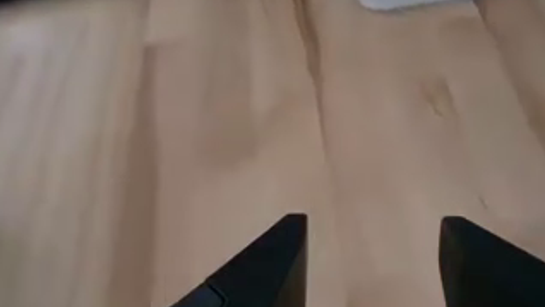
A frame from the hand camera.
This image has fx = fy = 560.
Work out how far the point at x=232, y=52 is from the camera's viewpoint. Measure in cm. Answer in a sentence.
Looking through the camera, the point at x=232, y=52 is about 45.8 cm away.

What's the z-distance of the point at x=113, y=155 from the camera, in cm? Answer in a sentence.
The estimated depth of the point at x=113, y=155 from the camera is 40.9 cm.

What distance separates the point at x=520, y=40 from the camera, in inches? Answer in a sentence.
The camera is separated from the point at x=520, y=40 by 15.6 in.

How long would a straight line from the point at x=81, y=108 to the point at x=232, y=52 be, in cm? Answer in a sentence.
The point at x=81, y=108 and the point at x=232, y=52 sit about 12.6 cm from each other.

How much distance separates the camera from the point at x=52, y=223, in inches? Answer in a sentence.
In camera coordinates, the point at x=52, y=223 has a depth of 15.0 in.

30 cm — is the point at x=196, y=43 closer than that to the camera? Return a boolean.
False

